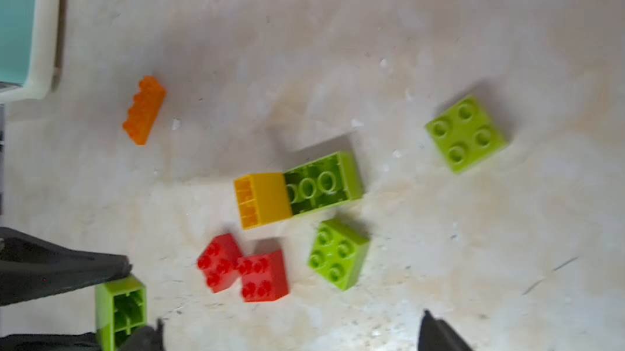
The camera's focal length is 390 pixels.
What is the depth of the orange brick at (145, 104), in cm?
39.6
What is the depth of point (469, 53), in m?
0.241
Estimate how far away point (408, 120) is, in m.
0.261
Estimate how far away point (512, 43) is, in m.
0.227
